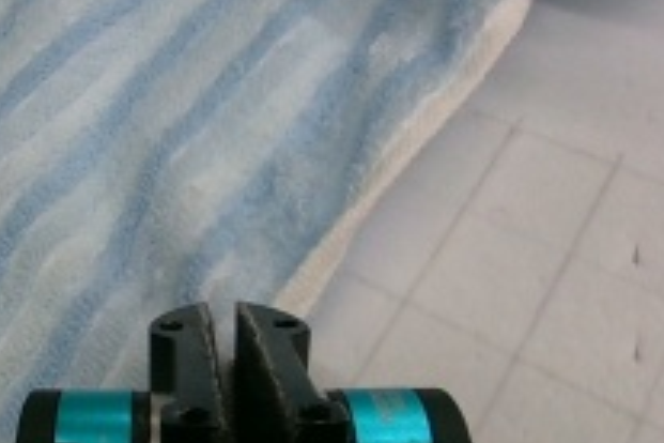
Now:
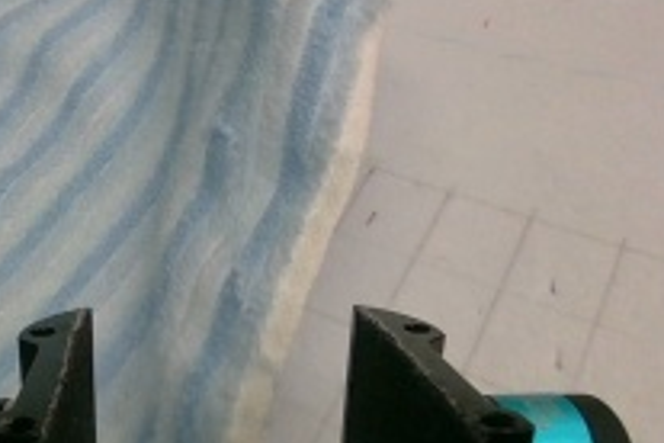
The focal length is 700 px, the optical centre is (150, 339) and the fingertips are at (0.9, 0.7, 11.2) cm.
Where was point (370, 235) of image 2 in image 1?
[416, 176]
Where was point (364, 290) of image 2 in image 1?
[402, 245]
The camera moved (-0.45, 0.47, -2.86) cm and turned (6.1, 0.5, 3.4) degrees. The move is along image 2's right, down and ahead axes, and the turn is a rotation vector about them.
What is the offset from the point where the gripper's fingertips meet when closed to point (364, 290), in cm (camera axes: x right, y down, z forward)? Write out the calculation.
Same point in image 1: (402, 245)
Lens distortion: small
Corrected for the turn = (402, 245) rotated by (-6.1, -0.5, -3.4) degrees = (389, 306)
Disparity in x = 389 − 364 = 25 px
Pixels from centre = 389 − 150 = 239 px
Depth = (focal length × move right − pixels from centre × move ahead) / disparity = (700 × (-0.45) − 239 × (-2.86)) / 25 = (-315 − (-683.54)) / 25 = 368.54 / 25 = 14.7 cm
Right of the camera = (x − centre x) × depth / focal length = (364 − 150) × 14.7 / 700 = 4.5 cm
Down from the camera = (y − centre y) × depth / focal length = (290 − 339) × 14.7 / 700 = -1.0 cm
From the fingertips = (right, down, depth) − fingertips = (4.5, -1.0, 14.7) − (0.9, 0.7, 11.2) = (3.6, -1.7, 3.5) cm
Between the fingers? no
